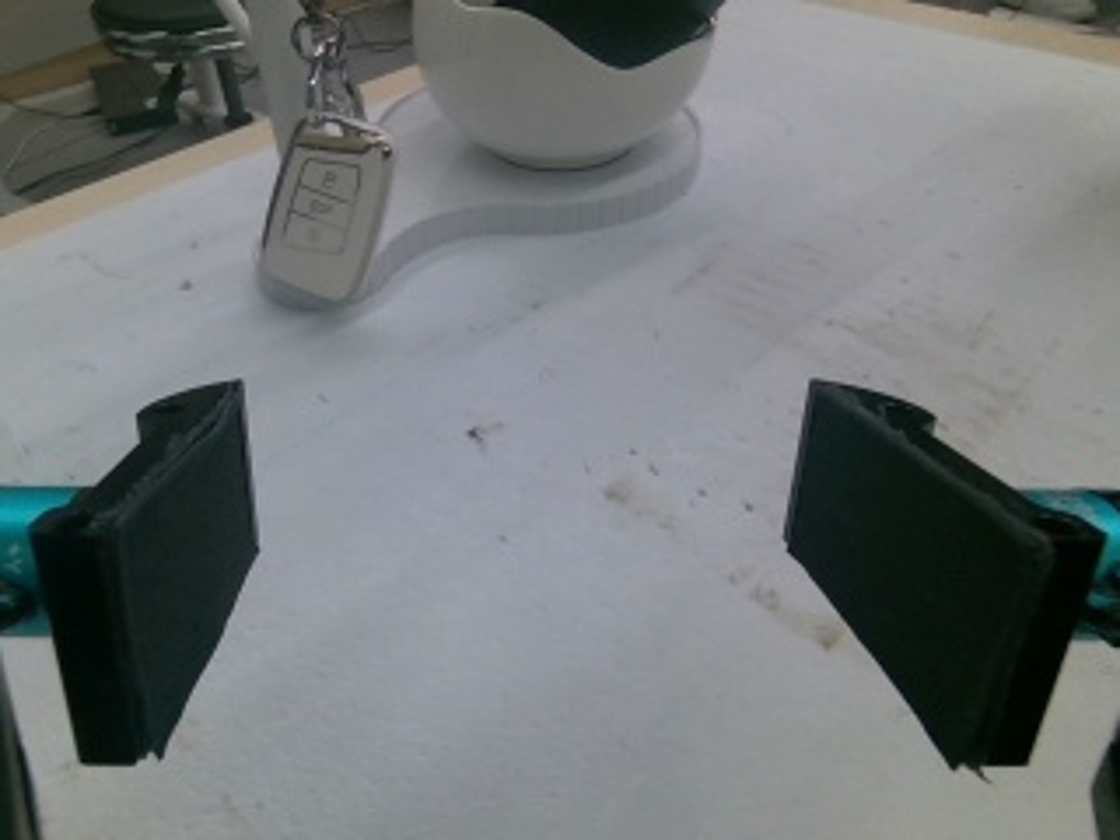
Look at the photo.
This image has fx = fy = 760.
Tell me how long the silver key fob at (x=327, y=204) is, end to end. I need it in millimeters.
68 mm
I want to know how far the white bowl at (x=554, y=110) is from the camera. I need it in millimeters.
312 mm
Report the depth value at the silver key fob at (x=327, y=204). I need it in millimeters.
283 mm
